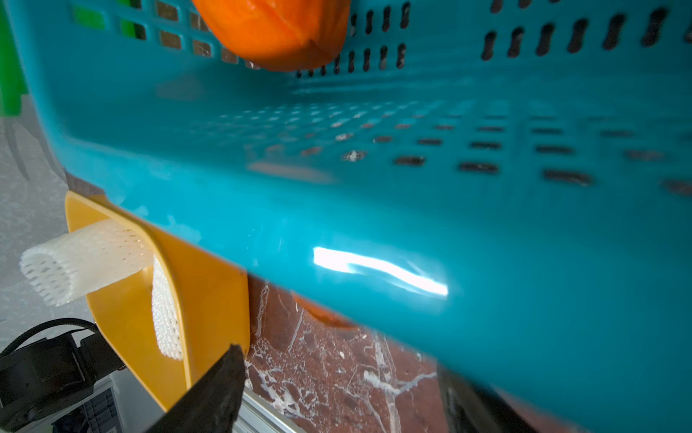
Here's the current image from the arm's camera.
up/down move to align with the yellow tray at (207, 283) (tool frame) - down by 3.0 centimeters
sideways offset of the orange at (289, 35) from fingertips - left by 1.8 centimeters
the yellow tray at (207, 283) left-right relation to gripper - left
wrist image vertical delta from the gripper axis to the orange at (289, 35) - up by 10.3 centimeters
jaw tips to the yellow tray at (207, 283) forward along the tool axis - 7.4 centimeters
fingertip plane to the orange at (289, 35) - 4.2 centimeters
